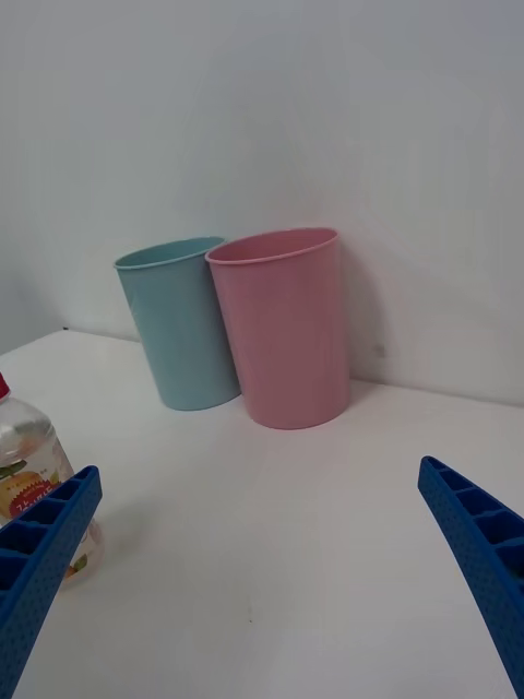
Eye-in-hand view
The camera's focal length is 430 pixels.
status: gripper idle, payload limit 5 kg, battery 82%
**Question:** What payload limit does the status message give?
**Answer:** The payload limit is given as 5 kg.

**Question:** When you look at this photo, can you tell me which of the two, the spot at (276, 58) or the spot at (20, 217), is positioned farther away from the camera that took it?
**Answer:** spot at (20, 217)

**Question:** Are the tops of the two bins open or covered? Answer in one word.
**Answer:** Open

**Question:** Which of the spot at (321, 602) or the pink bin near (284, 329) is the shorter distance from the camera?
**Answer:** spot at (321, 602)

**Question:** Check which of the spot at (500, 145) and the bottle near (26, 459) is farther from the camera.
**Answer:** spot at (500, 145)

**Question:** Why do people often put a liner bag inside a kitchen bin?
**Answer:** A liner keeps the bin clean and makes the rubbish easy to lift out.

**Question:** Quick one: depth of the spot at (272, 175) in mm? Digits only.
**Answer:** 574

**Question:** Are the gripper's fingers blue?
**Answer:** Yes, both of the gripper's fingers are blue.

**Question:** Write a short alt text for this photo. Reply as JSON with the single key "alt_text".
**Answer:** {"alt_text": "Two bins side by side on a white surface against a white wall, with a clear bottle at the left and blue gripper fingers in the foreground."}

